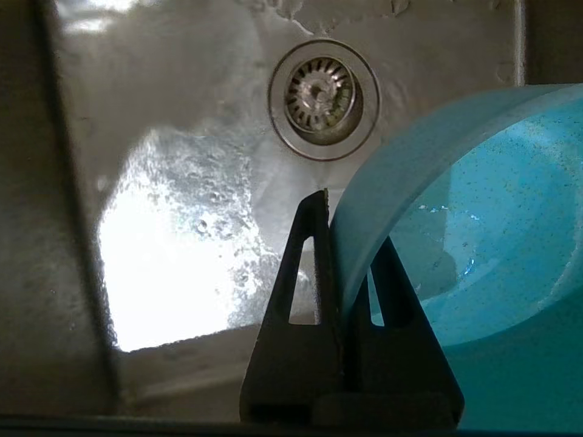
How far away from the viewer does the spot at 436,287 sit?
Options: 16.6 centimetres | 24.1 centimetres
16.6 centimetres
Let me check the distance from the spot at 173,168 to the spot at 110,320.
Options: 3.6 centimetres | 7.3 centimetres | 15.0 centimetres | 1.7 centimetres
15.0 centimetres
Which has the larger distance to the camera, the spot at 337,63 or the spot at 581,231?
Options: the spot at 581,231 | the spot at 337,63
the spot at 337,63
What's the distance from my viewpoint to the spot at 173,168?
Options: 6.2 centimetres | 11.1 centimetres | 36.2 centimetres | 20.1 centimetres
36.2 centimetres
